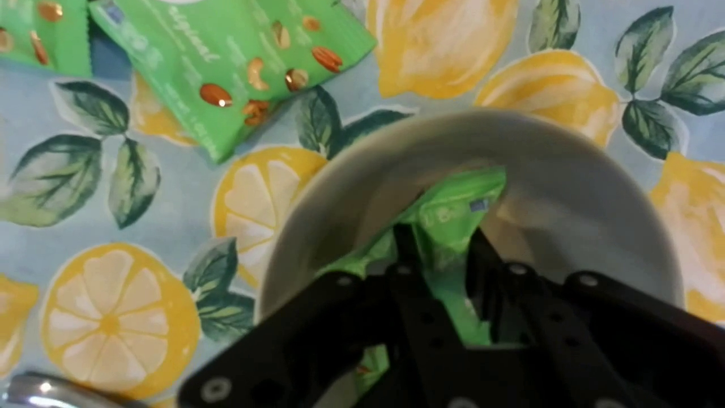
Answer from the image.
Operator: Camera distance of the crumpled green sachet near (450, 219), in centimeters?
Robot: 15.3 centimeters
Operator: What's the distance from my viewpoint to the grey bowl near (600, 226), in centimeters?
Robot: 15.7 centimeters
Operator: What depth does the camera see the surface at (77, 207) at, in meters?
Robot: 0.199 meters
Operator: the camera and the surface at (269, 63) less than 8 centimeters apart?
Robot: No
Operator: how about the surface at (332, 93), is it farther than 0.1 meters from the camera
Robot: Yes
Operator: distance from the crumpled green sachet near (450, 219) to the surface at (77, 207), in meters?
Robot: 0.175 meters
